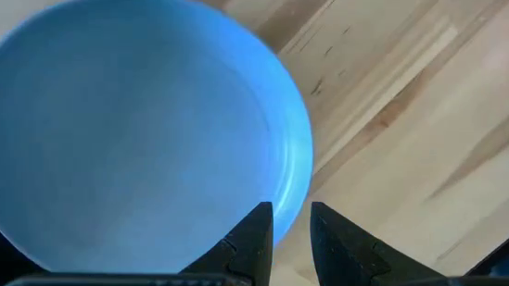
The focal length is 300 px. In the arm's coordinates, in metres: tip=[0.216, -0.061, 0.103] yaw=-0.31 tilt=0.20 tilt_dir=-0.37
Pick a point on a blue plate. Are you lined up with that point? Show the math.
Blue plate: at (127, 133)
Spot straight below the gripper: (249, 133)
Offset right in the image ≈ -0.083 m
Offset up in the image ≈ 0.005 m
Image right, in the arm's axes = (cos(yaw), sin(yaw)) = (cos(-0.31), sin(-0.31)) = (0.952, -0.305)
Image up, in the arm's axes = (-sin(yaw), cos(yaw)) = (0.305, 0.952)
Move = offset right × image right + offset up × image up = -0.083 × (0.952, -0.305) + 0.005 × (0.305, 0.952) = (-0.077, 0.030) m
Target = tip + move = (0.216, -0.061) + (-0.077, 0.030) = (0.139, -0.031) m
Length of the move = √((-0.077)² + 0.030²) = 0.083 m
Lined up (within 0.02 m)? 0.083 ≥ 0.02, so no
